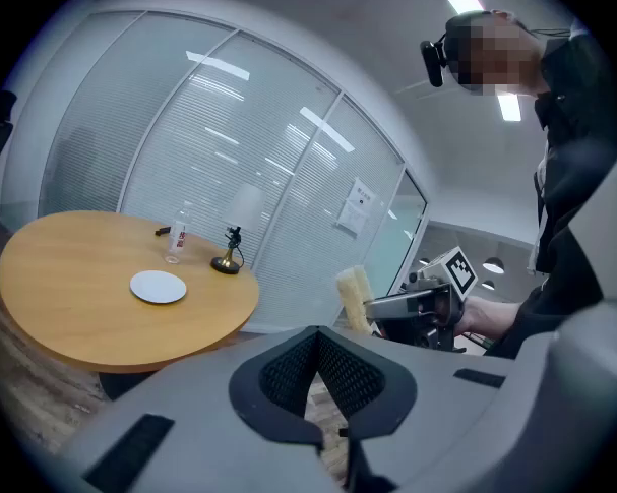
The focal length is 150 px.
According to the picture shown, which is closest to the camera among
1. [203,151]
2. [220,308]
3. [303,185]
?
[220,308]

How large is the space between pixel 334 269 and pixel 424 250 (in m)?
2.017

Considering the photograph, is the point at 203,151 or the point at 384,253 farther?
the point at 384,253

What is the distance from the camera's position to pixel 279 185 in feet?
3.723

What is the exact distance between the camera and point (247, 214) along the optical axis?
59.5cm

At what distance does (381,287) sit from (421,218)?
1.409 metres

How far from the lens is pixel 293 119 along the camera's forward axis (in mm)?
1029

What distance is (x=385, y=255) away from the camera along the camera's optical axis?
6.593 feet

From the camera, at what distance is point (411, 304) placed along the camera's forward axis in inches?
6.75

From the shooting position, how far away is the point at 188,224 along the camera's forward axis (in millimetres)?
479

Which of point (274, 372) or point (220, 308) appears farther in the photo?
point (220, 308)

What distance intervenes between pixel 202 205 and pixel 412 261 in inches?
113.05

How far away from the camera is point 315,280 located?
1.523m

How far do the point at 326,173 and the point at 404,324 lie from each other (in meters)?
1.342

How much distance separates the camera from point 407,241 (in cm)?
219.6

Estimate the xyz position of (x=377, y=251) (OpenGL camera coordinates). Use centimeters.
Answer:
(90.7, -6.6, -189.4)

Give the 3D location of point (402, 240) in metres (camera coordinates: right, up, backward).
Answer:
(1.440, 0.099, -2.123)

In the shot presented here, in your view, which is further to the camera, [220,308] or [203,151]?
[203,151]

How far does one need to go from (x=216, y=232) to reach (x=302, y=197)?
723 mm

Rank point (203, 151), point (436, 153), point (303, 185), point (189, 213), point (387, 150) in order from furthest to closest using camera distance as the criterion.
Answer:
1. point (436, 153)
2. point (387, 150)
3. point (303, 185)
4. point (203, 151)
5. point (189, 213)

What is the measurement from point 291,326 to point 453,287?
1.645 m

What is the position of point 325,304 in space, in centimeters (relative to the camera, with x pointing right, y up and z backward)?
(19.4, -66.5, -167.3)

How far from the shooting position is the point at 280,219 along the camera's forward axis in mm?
1211
